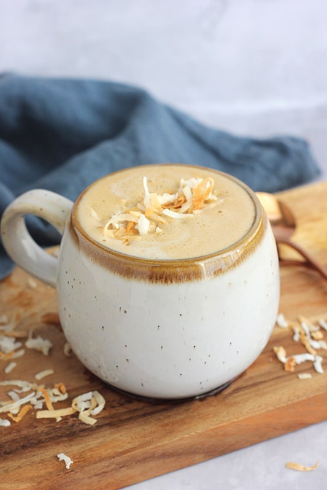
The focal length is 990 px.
Estimate how far from the lens pixel [313, 320] is. Report lengths in centimetres. Just the number.
52
Give the 3D distance separating the brown glazed rim at [171, 264] and pixel [133, 335]. Report lengths in centimetres. Just the number.
4
Estimate the camera's range to the brown glazed rim at [171, 264]. Report lengths in centimetres. Just the number.
41
